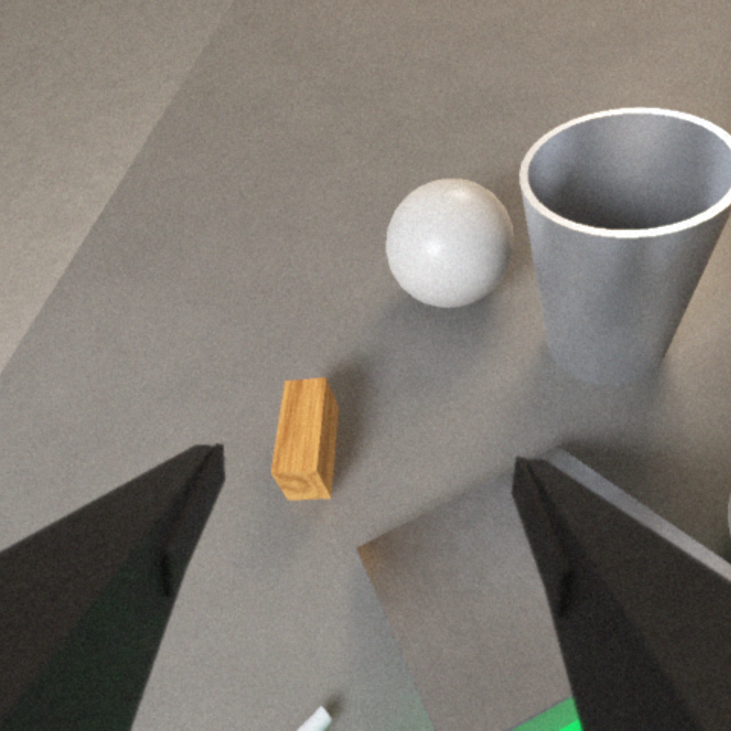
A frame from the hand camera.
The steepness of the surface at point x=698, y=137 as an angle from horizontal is 83 deg.
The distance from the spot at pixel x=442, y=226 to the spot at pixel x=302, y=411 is 0.111 m.
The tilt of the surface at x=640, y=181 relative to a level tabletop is 83 deg.
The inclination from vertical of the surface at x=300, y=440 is 90 deg.
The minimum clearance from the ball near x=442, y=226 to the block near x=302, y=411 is 0.066 m.
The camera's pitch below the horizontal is 49 deg.
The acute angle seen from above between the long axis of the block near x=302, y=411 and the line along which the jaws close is 90 deg.
